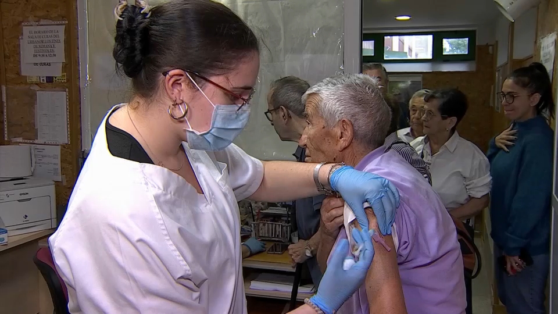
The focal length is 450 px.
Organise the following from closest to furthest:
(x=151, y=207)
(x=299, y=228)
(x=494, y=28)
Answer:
(x=151, y=207), (x=299, y=228), (x=494, y=28)

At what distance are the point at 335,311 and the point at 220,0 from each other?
2.05m

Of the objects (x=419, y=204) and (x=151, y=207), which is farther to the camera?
(x=419, y=204)

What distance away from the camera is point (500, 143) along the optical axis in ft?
8.50

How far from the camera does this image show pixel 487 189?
8.20 ft

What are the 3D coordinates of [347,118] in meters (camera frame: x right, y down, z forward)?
(0.20, -0.11, 1.30)

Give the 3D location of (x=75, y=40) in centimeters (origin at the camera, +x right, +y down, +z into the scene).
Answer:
(-122, -70, 268)

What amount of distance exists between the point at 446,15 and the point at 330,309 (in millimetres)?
5010

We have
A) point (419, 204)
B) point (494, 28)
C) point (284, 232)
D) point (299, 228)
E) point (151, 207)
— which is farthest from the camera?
point (494, 28)

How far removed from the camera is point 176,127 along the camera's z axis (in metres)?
1.02

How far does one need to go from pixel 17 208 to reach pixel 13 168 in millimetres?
309

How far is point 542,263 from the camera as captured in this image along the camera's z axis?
2357 mm

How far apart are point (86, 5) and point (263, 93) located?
3.85 ft

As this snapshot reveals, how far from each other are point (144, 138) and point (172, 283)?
1.10ft

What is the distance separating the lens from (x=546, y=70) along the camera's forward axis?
249cm

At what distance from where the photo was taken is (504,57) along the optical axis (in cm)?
482

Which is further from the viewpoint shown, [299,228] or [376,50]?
[376,50]

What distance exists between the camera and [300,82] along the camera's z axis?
220cm

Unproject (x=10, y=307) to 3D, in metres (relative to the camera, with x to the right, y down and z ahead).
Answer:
(-1.64, 0.92, 2.72)

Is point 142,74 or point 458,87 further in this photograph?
point 458,87

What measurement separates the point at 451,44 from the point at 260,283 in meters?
4.63

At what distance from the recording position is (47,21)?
8.93 ft

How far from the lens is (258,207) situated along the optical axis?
9.00ft
